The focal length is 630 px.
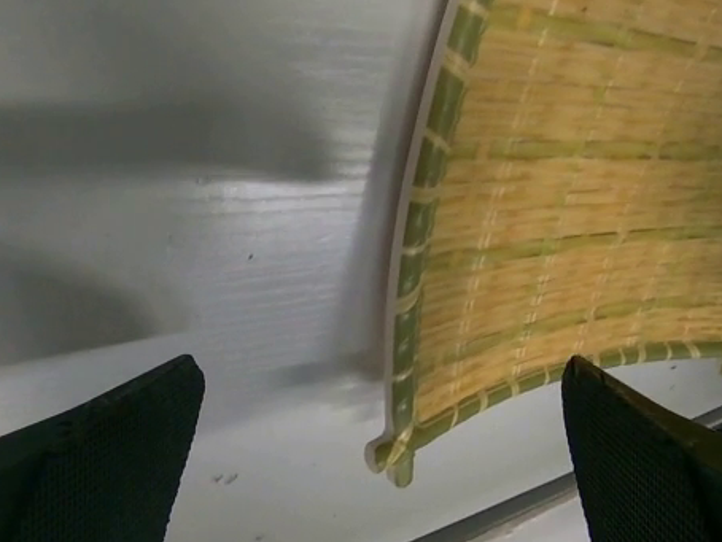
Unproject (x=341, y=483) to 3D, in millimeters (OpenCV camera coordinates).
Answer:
(-7, 79, 228)

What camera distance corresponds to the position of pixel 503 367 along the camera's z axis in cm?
22.5

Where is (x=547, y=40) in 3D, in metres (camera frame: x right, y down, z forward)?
(0.050, -0.062, 0.166)

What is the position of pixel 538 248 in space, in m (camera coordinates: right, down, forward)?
(0.060, -0.007, 0.208)

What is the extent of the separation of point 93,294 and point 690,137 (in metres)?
0.20

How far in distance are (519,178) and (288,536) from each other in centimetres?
15.2

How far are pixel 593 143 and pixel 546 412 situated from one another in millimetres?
134

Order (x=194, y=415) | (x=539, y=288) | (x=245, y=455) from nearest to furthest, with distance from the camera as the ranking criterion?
(x=194, y=415) → (x=245, y=455) → (x=539, y=288)

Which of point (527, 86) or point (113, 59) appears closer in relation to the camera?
point (113, 59)

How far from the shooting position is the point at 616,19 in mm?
175

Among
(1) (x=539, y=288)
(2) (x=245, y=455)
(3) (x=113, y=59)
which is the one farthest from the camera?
(1) (x=539, y=288)

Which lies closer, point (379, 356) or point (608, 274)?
point (379, 356)

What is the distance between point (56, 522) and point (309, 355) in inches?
3.99

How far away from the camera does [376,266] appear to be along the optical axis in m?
0.18

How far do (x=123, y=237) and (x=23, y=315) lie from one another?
2.7 cm

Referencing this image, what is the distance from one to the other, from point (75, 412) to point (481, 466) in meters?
0.21

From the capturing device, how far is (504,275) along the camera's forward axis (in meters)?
0.20

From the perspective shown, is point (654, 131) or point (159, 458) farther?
point (654, 131)

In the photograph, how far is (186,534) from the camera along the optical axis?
0.659 ft

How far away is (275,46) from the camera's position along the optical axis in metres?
0.13

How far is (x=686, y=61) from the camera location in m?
0.20

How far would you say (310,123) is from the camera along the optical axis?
14.7cm

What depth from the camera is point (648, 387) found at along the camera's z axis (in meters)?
0.33
